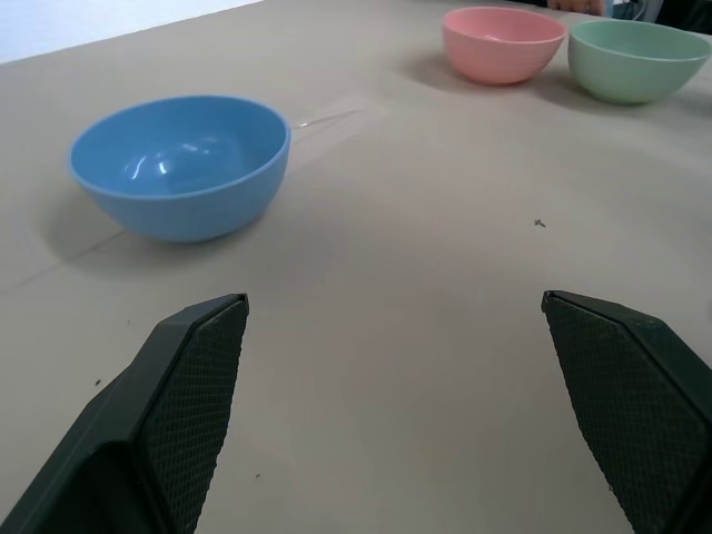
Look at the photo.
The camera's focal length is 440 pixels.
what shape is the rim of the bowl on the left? round, looks oval from this angle
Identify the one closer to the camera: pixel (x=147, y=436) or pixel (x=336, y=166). That's pixel (x=147, y=436).
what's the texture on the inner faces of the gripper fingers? They have a fine grid-like texture.
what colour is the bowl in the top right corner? It's a pale green.
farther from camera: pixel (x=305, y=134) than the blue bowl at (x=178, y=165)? yes
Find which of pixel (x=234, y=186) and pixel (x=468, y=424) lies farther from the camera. The farther one is pixel (x=234, y=186).
